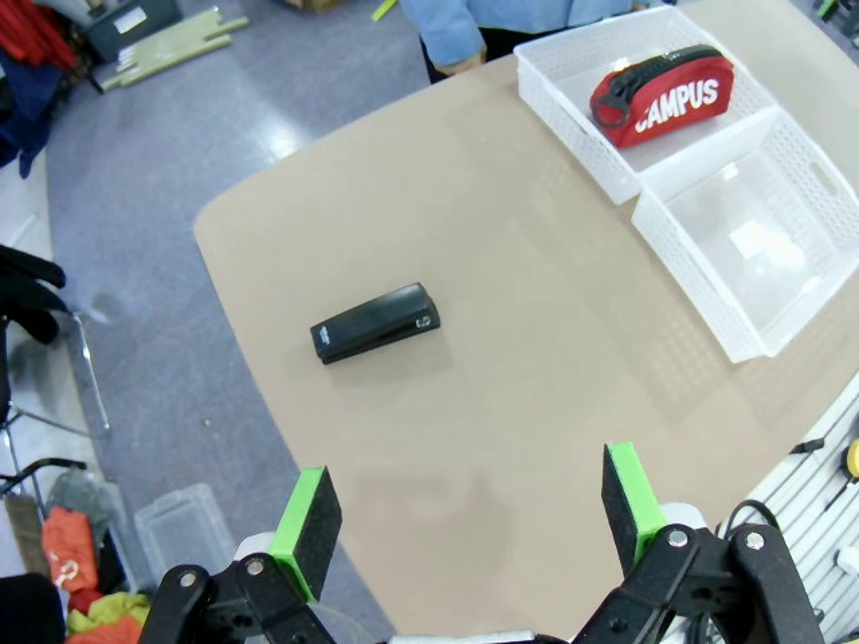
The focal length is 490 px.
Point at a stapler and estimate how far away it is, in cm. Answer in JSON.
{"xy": [379, 324], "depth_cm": 43.0}
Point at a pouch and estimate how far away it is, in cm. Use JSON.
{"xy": [665, 94], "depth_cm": 47.7}
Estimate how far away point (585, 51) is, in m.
0.530
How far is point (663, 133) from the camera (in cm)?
52.2
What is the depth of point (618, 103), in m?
0.458
